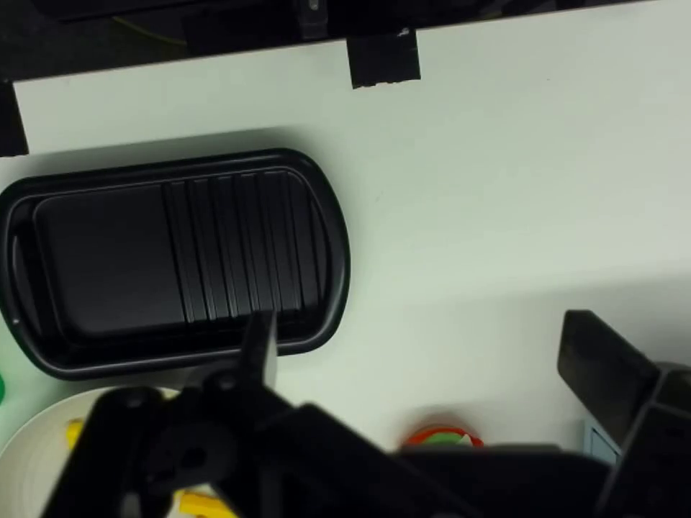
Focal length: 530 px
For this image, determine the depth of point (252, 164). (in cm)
37.5 cm
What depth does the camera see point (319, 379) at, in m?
0.437 m
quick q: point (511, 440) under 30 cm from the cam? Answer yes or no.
no
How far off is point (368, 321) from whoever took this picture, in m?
0.429 m
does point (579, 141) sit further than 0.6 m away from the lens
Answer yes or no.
no
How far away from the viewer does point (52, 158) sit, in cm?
37.9 cm
